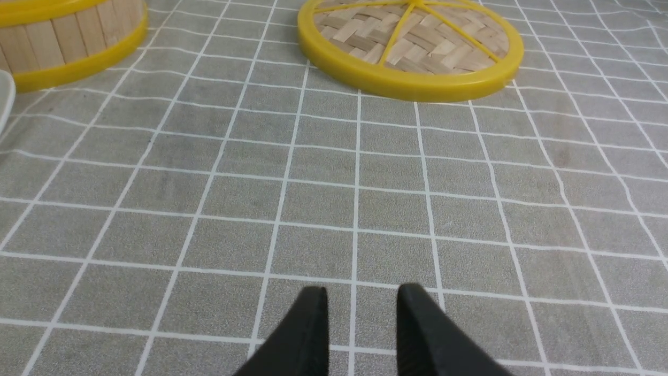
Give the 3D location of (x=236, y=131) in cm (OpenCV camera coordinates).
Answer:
(-7.4, -4.2, 36.9)

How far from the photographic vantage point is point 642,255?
0.304 metres

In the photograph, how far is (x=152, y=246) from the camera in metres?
0.280

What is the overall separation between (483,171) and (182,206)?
21.3 cm

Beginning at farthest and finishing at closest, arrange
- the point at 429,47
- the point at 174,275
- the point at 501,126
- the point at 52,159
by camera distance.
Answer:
1. the point at 429,47
2. the point at 501,126
3. the point at 52,159
4. the point at 174,275

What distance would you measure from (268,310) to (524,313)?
0.139 meters

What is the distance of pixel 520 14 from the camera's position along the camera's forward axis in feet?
1.942

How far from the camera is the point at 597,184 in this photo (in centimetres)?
35.5

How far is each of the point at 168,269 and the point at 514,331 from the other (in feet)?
0.623

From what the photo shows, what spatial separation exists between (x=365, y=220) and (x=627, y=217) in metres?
0.182

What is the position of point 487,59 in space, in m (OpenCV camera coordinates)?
(0.142, -0.119, 0.449)

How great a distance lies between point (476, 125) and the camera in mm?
403

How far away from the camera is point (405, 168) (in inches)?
13.85

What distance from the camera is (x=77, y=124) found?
35.9 centimetres

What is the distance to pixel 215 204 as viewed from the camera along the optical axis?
1.015ft

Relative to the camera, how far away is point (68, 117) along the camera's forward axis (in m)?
0.363

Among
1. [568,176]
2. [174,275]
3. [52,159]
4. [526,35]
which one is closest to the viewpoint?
[174,275]

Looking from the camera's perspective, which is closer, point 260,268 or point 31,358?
point 31,358

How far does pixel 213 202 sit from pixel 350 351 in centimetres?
13.1

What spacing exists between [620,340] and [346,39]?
1.067 feet

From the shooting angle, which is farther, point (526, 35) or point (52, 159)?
point (526, 35)

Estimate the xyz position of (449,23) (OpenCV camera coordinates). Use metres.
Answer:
(0.111, -0.159, 0.470)
